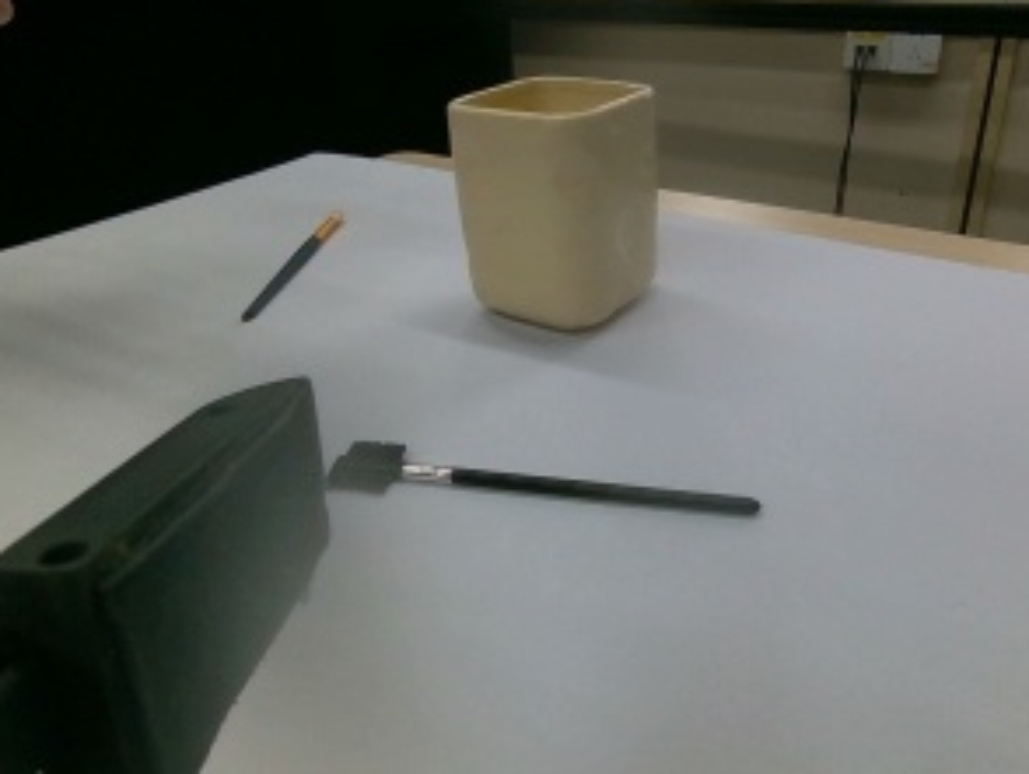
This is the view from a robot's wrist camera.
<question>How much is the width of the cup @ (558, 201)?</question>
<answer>Approximately 3.9 inches.</answer>
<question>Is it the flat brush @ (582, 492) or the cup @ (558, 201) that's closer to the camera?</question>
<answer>The flat brush.</answer>
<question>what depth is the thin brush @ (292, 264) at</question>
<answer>Approximately 19.0 inches.</answer>
